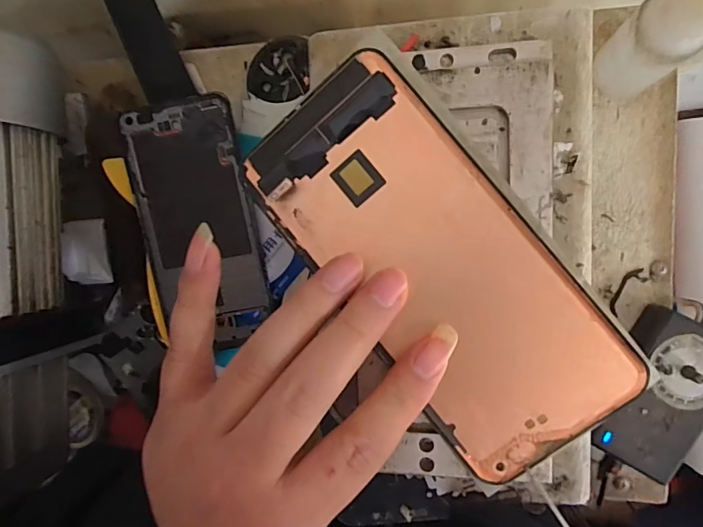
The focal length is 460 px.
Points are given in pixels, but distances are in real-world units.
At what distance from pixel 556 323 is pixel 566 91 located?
113 millimetres

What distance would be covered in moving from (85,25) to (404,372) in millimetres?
461

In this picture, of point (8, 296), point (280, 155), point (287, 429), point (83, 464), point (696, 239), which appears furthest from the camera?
point (696, 239)

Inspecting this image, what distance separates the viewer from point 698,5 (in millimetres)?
187

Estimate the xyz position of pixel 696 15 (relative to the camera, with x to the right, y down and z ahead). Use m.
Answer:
(0.145, -0.104, 0.190)

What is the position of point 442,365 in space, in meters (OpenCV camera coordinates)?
(0.034, 0.038, 0.169)

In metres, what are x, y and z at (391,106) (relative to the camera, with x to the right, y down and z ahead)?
(0.015, -0.059, 0.172)

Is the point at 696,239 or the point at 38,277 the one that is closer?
the point at 38,277

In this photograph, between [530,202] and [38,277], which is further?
[38,277]

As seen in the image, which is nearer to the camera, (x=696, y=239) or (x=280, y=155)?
(x=280, y=155)

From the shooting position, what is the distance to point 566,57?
21.0 cm

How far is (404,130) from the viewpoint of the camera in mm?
172

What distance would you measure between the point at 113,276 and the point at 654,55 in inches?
13.95

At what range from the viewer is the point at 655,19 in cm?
20.5

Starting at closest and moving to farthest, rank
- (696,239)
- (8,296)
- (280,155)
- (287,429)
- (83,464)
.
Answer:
(287,429) < (280,155) < (8,296) < (83,464) < (696,239)

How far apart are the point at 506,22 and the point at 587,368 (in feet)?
0.521

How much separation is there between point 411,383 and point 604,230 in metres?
0.190

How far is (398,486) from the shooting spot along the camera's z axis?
238 mm

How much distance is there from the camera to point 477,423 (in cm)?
17.7

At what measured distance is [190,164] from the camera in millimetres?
288

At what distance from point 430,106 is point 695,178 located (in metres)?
0.740

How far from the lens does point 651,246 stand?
0.913ft

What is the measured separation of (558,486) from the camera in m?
0.224
